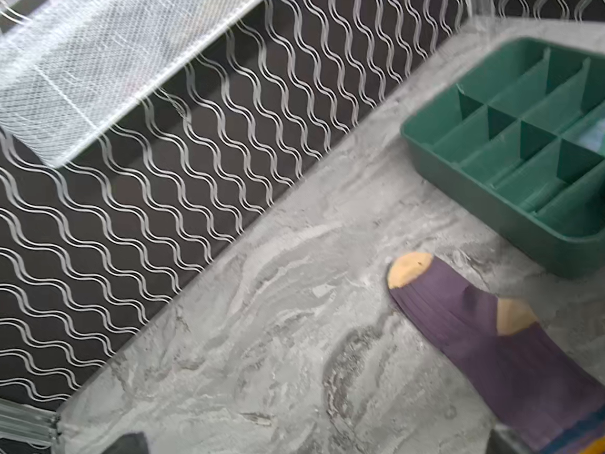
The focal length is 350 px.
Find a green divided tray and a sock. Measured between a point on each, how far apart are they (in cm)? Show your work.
Green divided tray: pixel (567, 201), depth: about 38.8 cm
Sock: pixel (539, 392), depth: about 35.4 cm
Offset in the image plane: about 19.0 cm
Depth offset = 38.8 - 35.4 = 3.4 cm
Distance = sqrt(offset in the image plane^2 + depth offset^2) = sqrt(19.0^2 + 3.4^2) = 19.3 cm
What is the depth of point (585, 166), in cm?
41.0
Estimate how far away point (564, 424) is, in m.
0.332
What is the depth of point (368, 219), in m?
0.577
